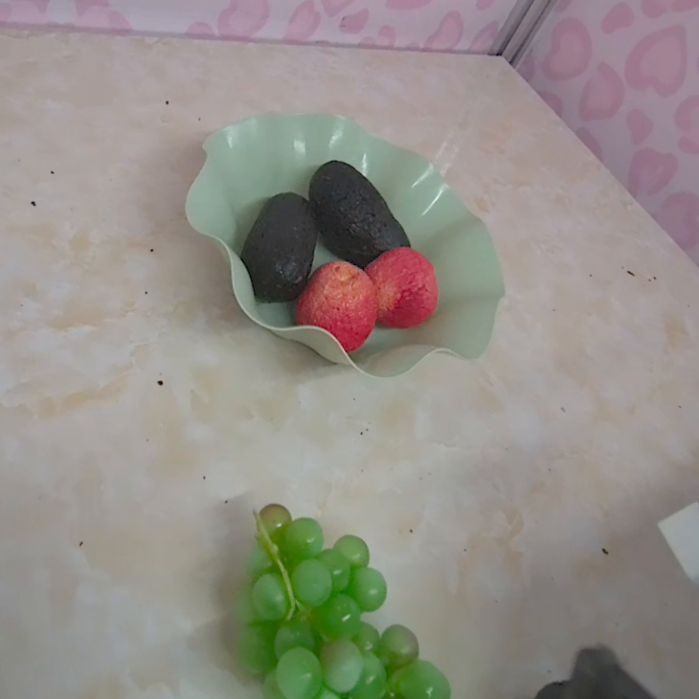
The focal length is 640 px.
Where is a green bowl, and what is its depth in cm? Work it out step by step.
Pixel: (268, 153)
Endpoints: (199, 172), (495, 313)
Apparent size = √((495 - 199)² + (313 - 172)²) = 328 px
Physical size ≈ 22.0 cm
Distance = focal length · physical size / apparent size = 640 · 22.0 / 328 = 42.9 cm
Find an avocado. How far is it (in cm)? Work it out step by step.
Pixel: (281, 240)
Endpoints: (245, 240), (313, 253)
Apparent size = √((313 - 245)² + (253 - 240)²) = 69 px
Physical size ≈ 4.5 cm
Distance = focal length · physical size / apparent size = 640 · 4.5 / 69 = 41.7 cm
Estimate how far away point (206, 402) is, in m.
0.389
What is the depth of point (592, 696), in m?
0.087
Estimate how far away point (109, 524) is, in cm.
32.8
